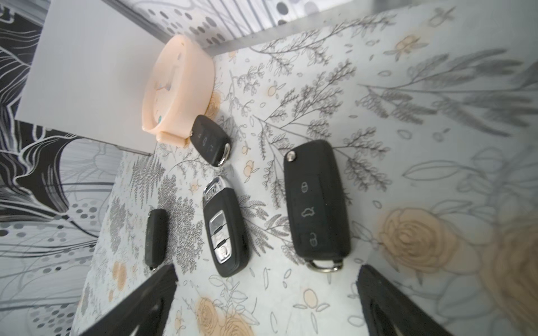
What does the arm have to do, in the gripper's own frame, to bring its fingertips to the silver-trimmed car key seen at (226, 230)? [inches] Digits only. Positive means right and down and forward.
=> -1.3, 0.8, 2.0
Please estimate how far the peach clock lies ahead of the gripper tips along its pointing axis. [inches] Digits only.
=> 6.4
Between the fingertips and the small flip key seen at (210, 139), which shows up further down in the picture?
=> the fingertips
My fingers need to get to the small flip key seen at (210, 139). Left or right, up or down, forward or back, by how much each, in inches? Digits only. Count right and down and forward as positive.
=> -2.2, -1.1, 4.5
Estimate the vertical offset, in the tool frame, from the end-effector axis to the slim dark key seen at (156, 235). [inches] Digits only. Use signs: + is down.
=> 3.2
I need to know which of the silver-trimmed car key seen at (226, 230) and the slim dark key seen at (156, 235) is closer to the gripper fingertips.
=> silver-trimmed car key
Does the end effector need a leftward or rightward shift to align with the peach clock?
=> left
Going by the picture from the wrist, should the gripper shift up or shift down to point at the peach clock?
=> up
